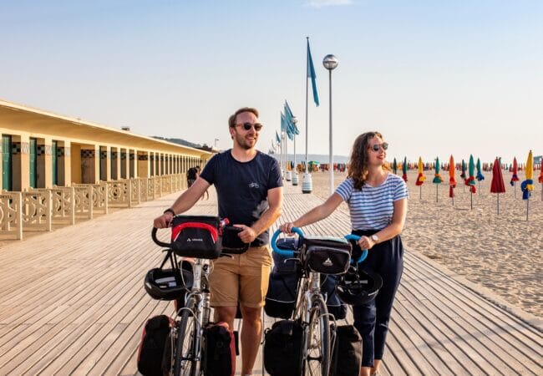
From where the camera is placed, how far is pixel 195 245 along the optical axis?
255 centimetres

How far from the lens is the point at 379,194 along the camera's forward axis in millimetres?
3295

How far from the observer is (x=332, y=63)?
1502 centimetres

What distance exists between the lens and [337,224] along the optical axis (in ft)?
43.9

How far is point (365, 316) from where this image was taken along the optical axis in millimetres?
3229

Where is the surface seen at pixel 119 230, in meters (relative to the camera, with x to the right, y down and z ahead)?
(-3.53, 0.98, 12.22)

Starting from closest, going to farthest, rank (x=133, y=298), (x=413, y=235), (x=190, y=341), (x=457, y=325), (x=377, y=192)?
1. (x=190, y=341)
2. (x=377, y=192)
3. (x=457, y=325)
4. (x=133, y=298)
5. (x=413, y=235)

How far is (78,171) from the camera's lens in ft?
61.0

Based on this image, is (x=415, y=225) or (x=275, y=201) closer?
(x=275, y=201)

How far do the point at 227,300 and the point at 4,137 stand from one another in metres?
11.5

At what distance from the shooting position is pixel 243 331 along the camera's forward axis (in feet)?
10.7

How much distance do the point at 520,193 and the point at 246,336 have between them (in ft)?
110

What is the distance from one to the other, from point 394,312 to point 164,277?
303cm

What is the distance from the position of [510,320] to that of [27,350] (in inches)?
167

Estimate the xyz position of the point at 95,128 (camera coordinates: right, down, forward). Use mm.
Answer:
(-5300, -1800, 15891)

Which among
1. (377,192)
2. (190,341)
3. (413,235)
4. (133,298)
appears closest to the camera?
(190,341)

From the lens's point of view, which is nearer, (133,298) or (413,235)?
(133,298)

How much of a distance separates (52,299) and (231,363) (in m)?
3.71

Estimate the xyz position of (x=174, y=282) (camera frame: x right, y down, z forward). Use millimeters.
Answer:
(-538, 520, 2916)

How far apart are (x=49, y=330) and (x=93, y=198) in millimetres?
12951

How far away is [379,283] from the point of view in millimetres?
3064

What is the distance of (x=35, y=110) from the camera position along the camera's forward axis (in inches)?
450

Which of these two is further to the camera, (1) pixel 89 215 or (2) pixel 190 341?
(1) pixel 89 215
